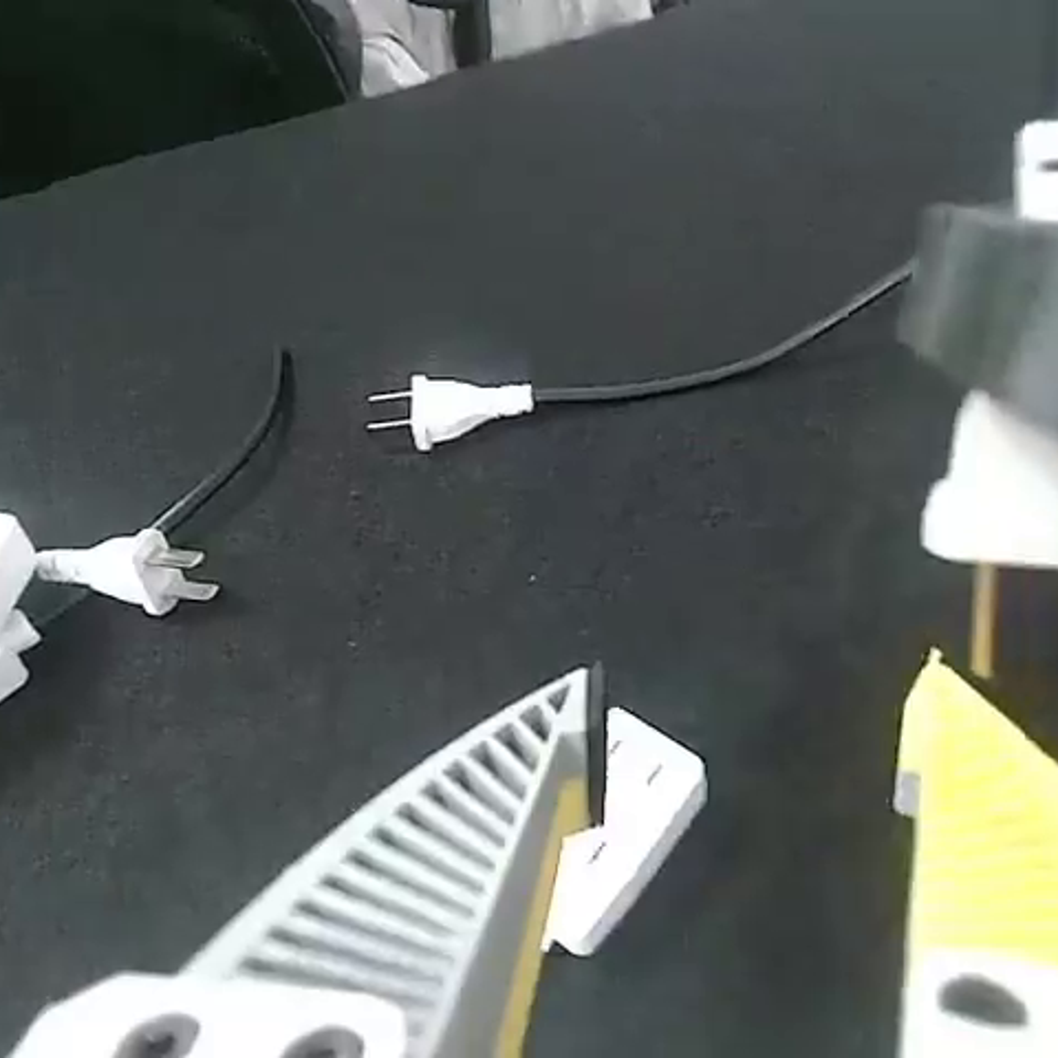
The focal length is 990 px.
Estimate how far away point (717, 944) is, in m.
0.20
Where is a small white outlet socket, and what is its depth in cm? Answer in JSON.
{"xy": [627, 827], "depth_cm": 20.3}
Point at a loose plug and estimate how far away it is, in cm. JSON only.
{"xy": [463, 411], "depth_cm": 29.1}
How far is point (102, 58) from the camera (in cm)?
57.3
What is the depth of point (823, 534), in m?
0.27
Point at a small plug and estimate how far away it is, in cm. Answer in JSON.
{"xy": [146, 569], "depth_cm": 24.5}
